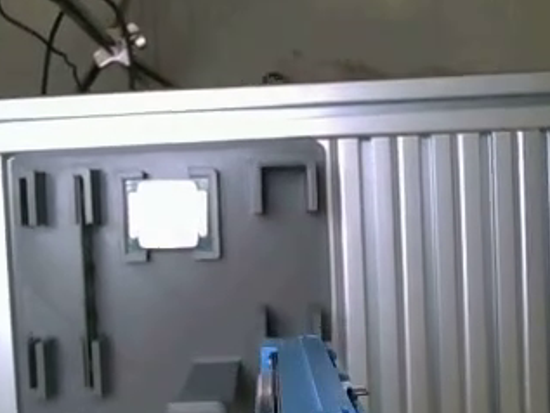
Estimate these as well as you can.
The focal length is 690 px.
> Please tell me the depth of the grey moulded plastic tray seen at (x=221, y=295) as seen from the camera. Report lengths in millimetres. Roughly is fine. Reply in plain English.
Along the camera's viewing axis, the grey moulded plastic tray seen at (x=221, y=295) is 447 mm out.
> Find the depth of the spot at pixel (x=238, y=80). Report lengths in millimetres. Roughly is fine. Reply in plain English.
Judging by eye, the spot at pixel (x=238, y=80) is 1310 mm from the camera.
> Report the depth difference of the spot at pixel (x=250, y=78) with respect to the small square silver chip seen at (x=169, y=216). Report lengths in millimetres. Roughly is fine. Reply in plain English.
The depth offset of the spot at pixel (x=250, y=78) relative to the small square silver chip seen at (x=169, y=216) is 877 mm.
